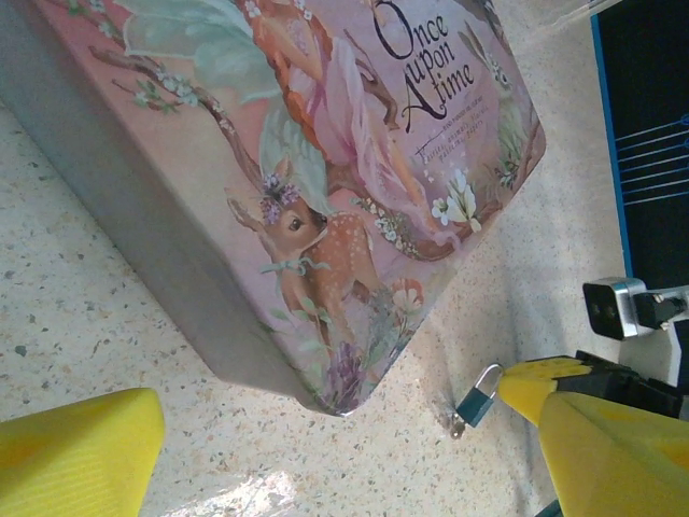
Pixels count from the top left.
> Work out how far the gripper fingertips are from the padlock at 477,403. Tell me briefly.
The Euclidean distance from the gripper fingertips to the padlock at 477,403 is 24.5cm.
